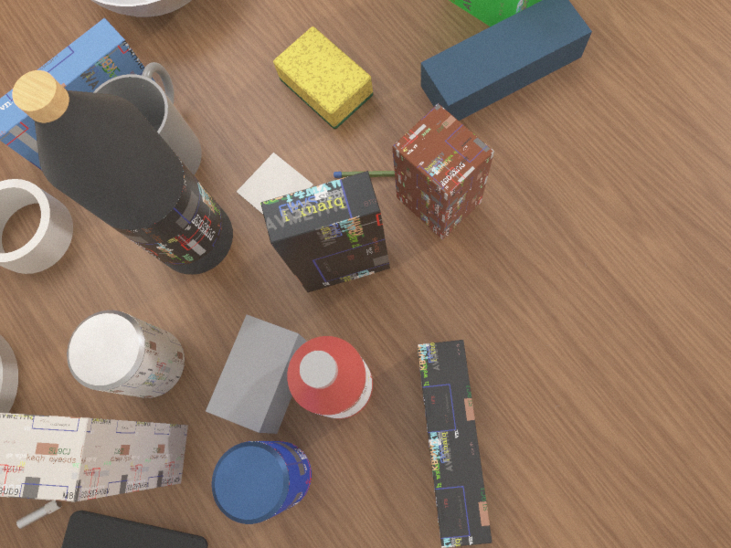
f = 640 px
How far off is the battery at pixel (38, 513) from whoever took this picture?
25.3 in
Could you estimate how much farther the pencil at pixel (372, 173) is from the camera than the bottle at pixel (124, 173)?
9.2 in
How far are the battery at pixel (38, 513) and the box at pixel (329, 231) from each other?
16.7 in
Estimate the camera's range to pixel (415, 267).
27.1 in
